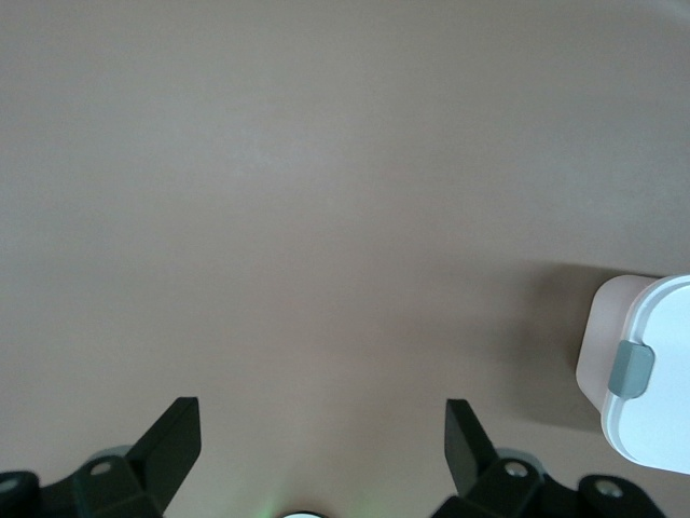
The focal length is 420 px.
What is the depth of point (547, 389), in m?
0.645
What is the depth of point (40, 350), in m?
0.697
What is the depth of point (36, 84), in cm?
63.1
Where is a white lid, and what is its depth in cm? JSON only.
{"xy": [645, 418], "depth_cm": 48.3}
